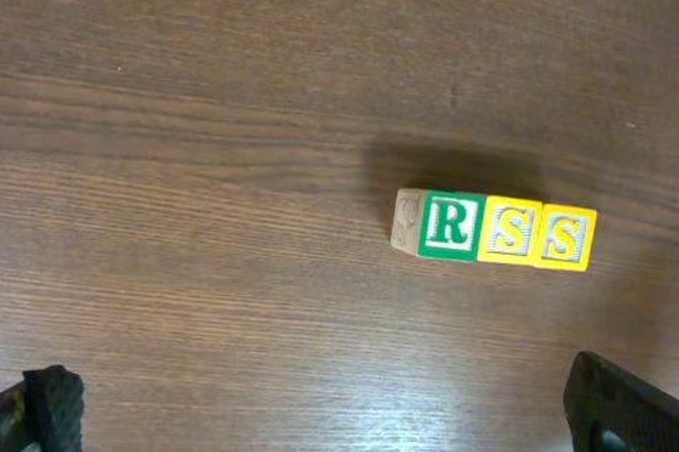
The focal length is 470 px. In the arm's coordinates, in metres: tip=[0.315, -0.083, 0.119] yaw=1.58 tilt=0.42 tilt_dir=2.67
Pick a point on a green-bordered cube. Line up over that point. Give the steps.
Green-bordered cube: at (438, 225)
Where the gripper would land: (252, 272)
Offset right in the picture ~ 0.079 m
Offset up in the picture ~ 0.024 m
Picture right, in the arm's axes = (cos(yaw), sin(yaw)) = (cos(1.58), sin(1.58)) = (-0.009, 1.000)
Picture up, in the arm's axes = (-sin(yaw), cos(yaw)) = (-1.000, -0.009)
Move = offset right * picture right + offset up * picture up = 0.079 * (-0.009, 1.000) + 0.024 * (-1.000, -0.009) = (-0.025, 0.079) m
New position = tip + move = (0.315, -0.083) + (-0.025, 0.079) = (0.290, -0.004) m
Distance to move = sqrt((-0.025)**2 + 0.079**2) = 0.083 m
Lined up before the move (within 0.02 m)? 0.083 >= 0.02, so no
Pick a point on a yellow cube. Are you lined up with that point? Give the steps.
Yellow cube: at (568, 220)
Where the gripper would land: (252, 272)
Offset right in the picture ~ 0.147 m
Offset up in the picture ~ 0.026 m
Picture right, in the arm's axes = (cos(yaw), sin(yaw)) = (cos(1.58), sin(1.58)) = (-0.009, 1.000)
Picture up, in the arm's axes = (-sin(yaw), cos(yaw)) = (-1.000, -0.009)
Move = offset right * picture right + offset up * picture up = 0.147 * (-0.009, 1.000) + 0.026 * (-1.000, -0.009) = (-0.027, 0.147) m
New position = tip + move = (0.315, -0.083) + (-0.027, 0.147) = (0.288, 0.064) m
Distance to move = sqrt((-0.027)**2 + 0.147**2) = 0.149 m
Lined up (within 0.02 m)? 0.149 >= 0.02, so no
